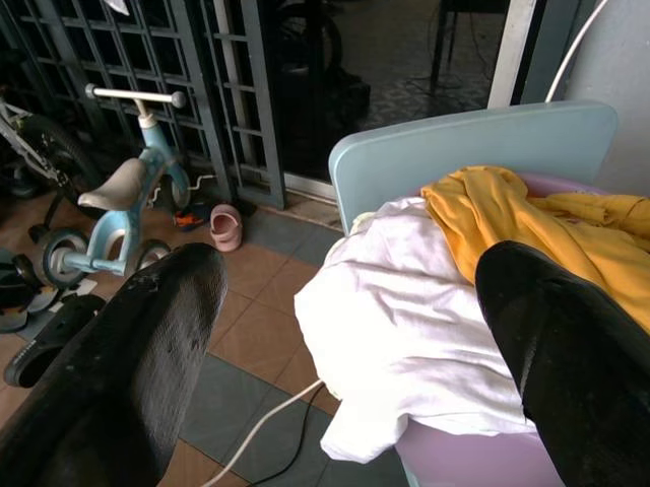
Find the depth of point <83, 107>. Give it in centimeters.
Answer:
around 144.8cm
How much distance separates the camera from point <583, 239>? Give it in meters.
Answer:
around 0.298m
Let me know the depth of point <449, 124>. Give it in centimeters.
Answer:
around 46.6cm
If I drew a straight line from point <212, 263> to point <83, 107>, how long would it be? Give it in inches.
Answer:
around 65.6in
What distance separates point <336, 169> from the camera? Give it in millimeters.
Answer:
around 469mm
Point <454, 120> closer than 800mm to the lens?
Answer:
yes
